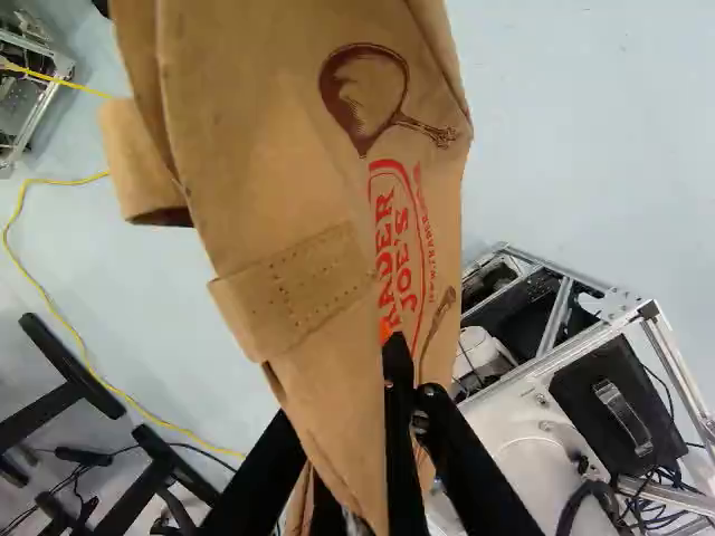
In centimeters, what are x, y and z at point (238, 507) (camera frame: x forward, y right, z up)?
(8.1, -4.0, -7.1)

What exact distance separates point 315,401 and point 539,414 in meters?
0.44

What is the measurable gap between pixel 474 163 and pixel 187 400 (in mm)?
1461

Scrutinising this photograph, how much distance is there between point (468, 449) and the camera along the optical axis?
0.10 metres

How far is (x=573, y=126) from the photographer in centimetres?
75.3

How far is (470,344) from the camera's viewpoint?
509 mm

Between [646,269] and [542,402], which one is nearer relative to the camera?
[542,402]

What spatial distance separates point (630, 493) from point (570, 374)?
0.698ft

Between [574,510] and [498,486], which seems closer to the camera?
[498,486]

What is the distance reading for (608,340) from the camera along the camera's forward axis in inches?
14.09

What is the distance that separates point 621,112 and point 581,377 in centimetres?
80.5

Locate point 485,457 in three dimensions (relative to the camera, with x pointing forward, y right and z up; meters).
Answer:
(0.097, 0.043, -0.066)

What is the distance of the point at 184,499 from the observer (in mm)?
1299

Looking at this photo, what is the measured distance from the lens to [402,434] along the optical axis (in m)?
0.10

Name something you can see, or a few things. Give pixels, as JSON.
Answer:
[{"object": "bag", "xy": [279, 190]}]

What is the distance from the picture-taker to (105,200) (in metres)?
0.92

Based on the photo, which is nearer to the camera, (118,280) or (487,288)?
(487,288)

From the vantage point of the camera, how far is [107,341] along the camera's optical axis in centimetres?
109.5
